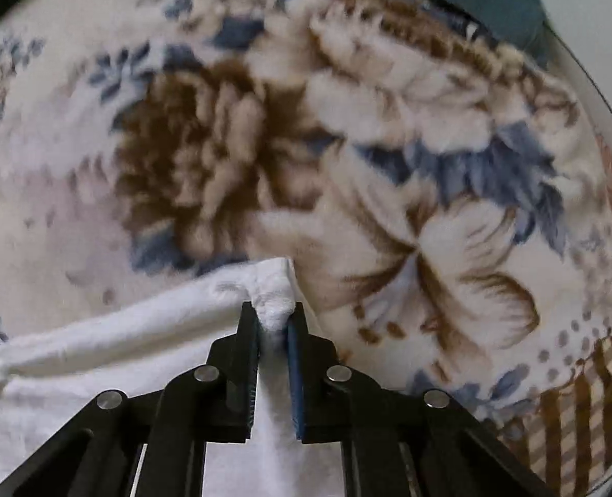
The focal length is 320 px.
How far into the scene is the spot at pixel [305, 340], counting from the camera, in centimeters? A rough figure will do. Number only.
9
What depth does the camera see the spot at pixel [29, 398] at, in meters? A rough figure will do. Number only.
0.12
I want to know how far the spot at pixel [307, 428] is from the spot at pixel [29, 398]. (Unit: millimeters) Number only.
191
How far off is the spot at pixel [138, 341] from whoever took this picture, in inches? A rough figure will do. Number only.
5
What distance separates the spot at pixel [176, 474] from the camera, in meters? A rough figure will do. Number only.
0.04
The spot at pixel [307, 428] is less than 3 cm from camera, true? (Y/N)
N
